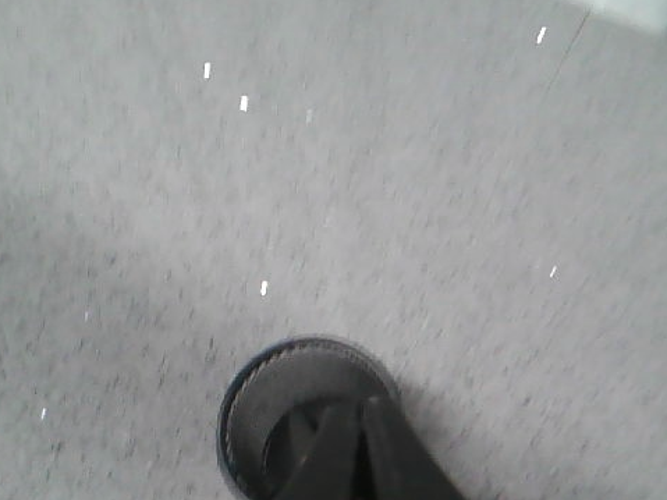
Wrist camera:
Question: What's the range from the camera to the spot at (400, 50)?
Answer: I'd estimate 556 mm.

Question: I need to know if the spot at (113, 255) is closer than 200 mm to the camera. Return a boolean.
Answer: false

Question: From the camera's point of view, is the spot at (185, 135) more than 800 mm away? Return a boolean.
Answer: false

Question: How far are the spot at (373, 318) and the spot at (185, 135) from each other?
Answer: ~209 mm

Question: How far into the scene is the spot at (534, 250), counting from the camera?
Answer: It's about 461 mm away.

